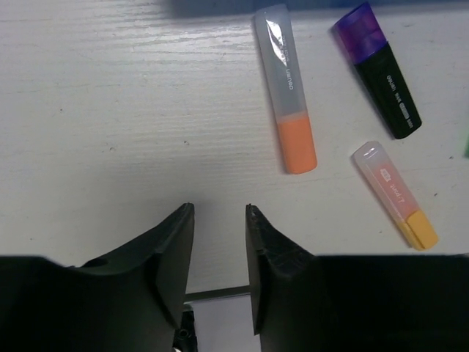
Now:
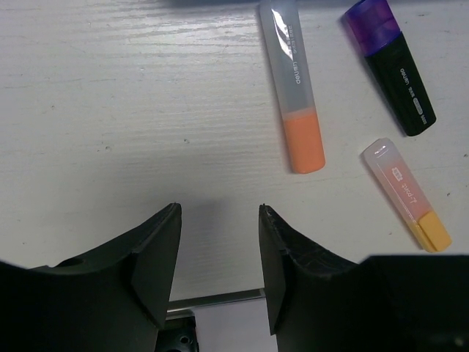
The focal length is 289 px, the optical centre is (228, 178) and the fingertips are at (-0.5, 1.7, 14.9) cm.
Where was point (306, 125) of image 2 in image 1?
[299, 128]
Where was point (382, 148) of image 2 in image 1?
[371, 150]
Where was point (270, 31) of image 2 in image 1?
[265, 40]
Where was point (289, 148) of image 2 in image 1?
[283, 150]
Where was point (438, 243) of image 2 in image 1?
[426, 241]
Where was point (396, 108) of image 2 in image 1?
[384, 113]
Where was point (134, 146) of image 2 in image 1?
[137, 147]
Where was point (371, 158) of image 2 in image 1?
[361, 159]
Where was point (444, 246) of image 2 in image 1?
[431, 244]
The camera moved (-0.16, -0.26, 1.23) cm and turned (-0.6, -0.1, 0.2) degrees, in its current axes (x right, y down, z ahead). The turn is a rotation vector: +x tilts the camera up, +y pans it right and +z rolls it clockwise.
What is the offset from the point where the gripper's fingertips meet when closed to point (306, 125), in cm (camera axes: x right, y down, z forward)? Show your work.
In image 1: (299, 128)
Lens distortion: small
Corrected for the turn = (299, 128) rotated by (0.6, 0.1, -0.2) degrees = (299, 125)
Disparity in x = 299 - 306 = -7 px, too small to triangulate
Depth ~ 19.6 cm
Right of the camera = (x - centre x) * depth / focal length = (306 - 228) * 19.6 / 289 = 5.3 cm
Down from the camera = (y - centre y) * depth / focal length = (125 - 178) * 19.6 / 289 = -3.6 cm
Offset = (right, down, depth) - fingertips = (5.3, -3.6, 19.6) - (-0.5, 1.7, 14.9) = (5.8, -5.3, 4.7) cm
Would closing now pinch that exact spot? no
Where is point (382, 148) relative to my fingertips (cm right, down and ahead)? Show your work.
In image 1: (371, 150)
Lens distortion: small
Corrected for the turn = (371, 150) rotated by (0.6, 0.1, -0.2) degrees = (372, 146)
Disparity in x = 372 - 382 = -10 px
Pixels from centre = 372 - 228 = 144 px
Depth = (focal length * move right - pixels from centre * move ahead) / disparity = (289 * (-0.16) - 144 * 1.23) / (-10) = (-46.24 - 177.12) / (-10) = -223.36 / (-10) = 22.3 cm
Right of the camera = (x - centre x) * depth / focal length = (382 - 228) * 22.3 / 289 = 11.9 cm
Down from the camera = (y - centre y) * depth / focal length = (148 - 178) * 22.3 / 289 = -2.3 cm
Offset = (right, down, depth) - fingertips = (11.9, -2.3, 22.3) - (-0.5, 1.7, 14.9) = (12.4, -4.0, 7.4) cm
Would closing now pinch that exact spot? no
